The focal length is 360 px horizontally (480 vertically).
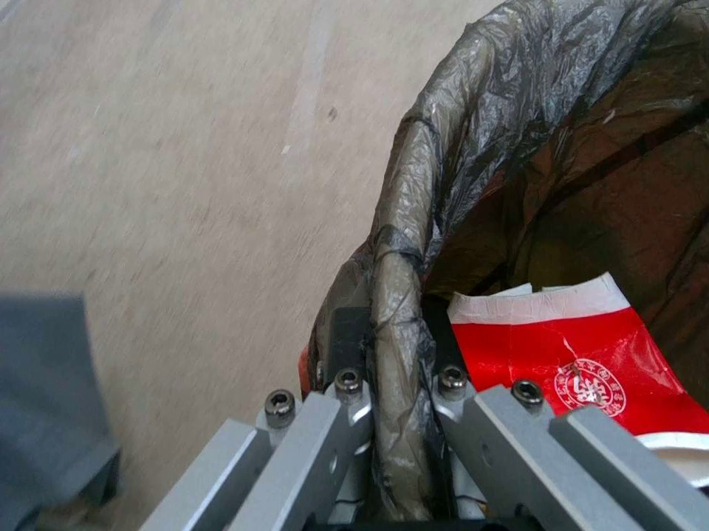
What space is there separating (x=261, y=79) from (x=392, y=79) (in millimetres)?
270

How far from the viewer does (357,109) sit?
2.235 feet

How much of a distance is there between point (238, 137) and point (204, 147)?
0.202 ft

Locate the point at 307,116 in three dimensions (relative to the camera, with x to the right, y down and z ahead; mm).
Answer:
(-86, -211, 680)

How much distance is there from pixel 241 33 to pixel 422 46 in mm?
406

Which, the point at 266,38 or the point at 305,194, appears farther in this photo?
the point at 266,38

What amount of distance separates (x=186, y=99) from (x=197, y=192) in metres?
0.210

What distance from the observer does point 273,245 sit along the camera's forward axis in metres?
0.549

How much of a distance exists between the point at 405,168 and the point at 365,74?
662mm

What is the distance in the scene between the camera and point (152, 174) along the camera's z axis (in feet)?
2.088

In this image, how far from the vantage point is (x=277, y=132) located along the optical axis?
66.5cm

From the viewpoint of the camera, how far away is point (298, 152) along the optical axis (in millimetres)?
637

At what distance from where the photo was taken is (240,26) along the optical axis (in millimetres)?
815

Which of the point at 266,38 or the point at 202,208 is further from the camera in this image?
the point at 266,38

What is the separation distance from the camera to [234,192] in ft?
1.979

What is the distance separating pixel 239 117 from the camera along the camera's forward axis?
69.2 cm

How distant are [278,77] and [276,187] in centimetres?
24.1

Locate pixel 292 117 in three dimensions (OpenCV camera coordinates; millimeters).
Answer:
(-115, -211, 683)

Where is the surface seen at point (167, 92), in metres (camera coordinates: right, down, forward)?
(-0.378, -0.264, 0.727)

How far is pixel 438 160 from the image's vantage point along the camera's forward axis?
0.421ft
